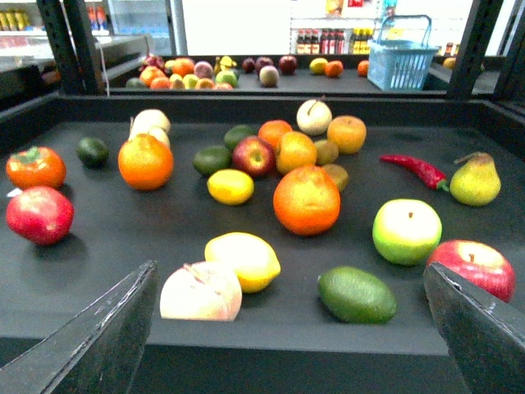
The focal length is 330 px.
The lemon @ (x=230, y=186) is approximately 83 millimetres in width.
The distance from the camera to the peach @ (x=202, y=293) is 306 millimetres.
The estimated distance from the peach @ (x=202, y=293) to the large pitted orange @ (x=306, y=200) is 210 millimetres.
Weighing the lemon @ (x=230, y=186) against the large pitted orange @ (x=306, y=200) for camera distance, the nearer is the large pitted orange.
